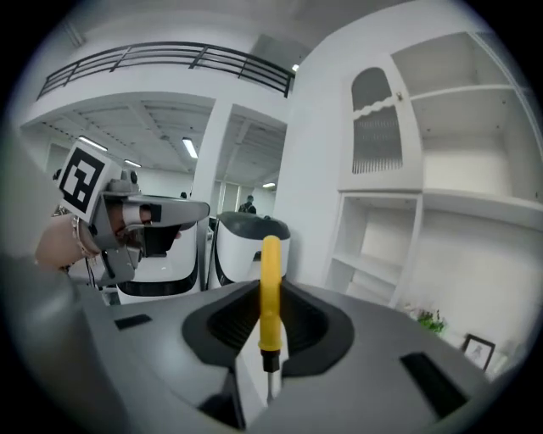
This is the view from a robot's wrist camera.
Would you say the yellow-handled screwdriver at [269, 287] or the surface at [262, 128] is farther from the camera?
The surface at [262, 128]
Would you say the surface at [202, 238] or the surface at [260, 241] is farther from the camera?
The surface at [202, 238]
Would you say the surface at [380, 175] or the surface at [209, 170] is farther from the camera?
The surface at [209, 170]
Would you say the surface at [219, 262] or the surface at [347, 111] is farther from the camera?
The surface at [219, 262]
How much is the distance from the yellow-handled screwdriver at [269, 287] to the surface at [209, 170]? Roughly is fine. Spell it out.
One hundred forty-six centimetres
dist the surface at [219, 262] to the surface at [380, 175]? Roughly is fine. Spell it out.
Ninety-three centimetres
Calculate the distance from the surface at [262, 128] to the surface at [347, 111]. Roughly is fine. Spell it out.
One hundred ninety-nine centimetres
